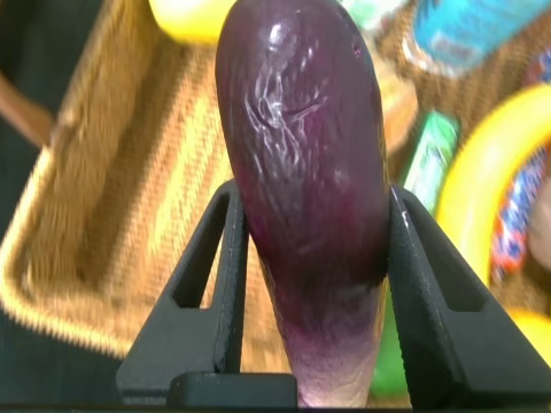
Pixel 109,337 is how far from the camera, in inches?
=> Approximately 7.4 in
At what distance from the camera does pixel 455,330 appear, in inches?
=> Approximately 2.8 in
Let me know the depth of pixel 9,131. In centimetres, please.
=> Approximately 26.7 cm
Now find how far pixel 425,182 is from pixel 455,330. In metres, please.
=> Approximately 0.191 m
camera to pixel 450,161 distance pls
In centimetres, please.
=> Approximately 25.0 cm
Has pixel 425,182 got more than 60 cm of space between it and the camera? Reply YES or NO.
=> NO
